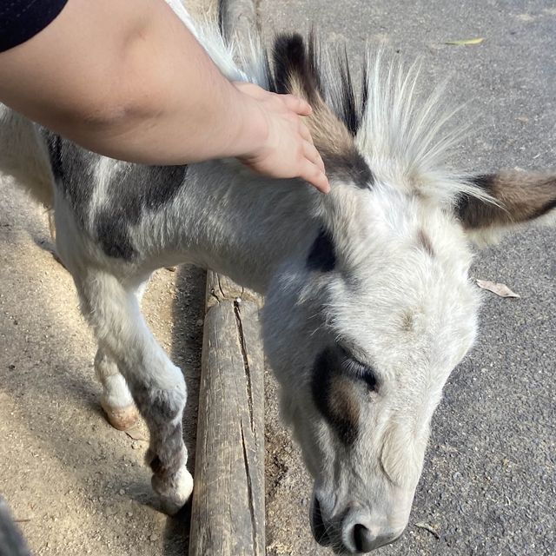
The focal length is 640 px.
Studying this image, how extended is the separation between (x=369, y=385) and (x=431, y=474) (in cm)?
140

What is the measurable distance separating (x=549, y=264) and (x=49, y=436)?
291 centimetres

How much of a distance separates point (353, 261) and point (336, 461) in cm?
52

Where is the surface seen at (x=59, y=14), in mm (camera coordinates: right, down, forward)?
(-280, -338, 822)

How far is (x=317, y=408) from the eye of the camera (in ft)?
5.42

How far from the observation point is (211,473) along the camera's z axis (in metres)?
2.38

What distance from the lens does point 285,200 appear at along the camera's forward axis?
1709mm

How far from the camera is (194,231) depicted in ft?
6.14

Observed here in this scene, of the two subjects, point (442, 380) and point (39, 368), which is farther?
point (39, 368)

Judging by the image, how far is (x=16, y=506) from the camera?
2.42 meters

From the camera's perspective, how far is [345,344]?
152 centimetres

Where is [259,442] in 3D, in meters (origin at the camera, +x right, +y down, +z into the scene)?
(-0.07, 0.65, 2.54)

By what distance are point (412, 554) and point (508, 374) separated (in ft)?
3.77

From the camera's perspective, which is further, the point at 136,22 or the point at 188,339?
the point at 188,339

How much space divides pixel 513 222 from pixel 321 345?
651 millimetres

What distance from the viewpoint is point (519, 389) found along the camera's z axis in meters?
3.12

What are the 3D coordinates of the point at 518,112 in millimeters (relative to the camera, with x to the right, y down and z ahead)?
(1938, -1336, 5180)

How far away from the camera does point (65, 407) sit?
2875 millimetres

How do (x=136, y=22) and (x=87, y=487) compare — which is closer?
(x=136, y=22)

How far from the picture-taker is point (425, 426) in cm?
158

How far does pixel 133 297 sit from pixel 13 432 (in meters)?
0.93

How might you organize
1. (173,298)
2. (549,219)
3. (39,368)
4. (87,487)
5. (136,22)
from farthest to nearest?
(173,298), (39,368), (87,487), (549,219), (136,22)

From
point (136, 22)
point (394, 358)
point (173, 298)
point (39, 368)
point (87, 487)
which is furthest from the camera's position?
point (173, 298)
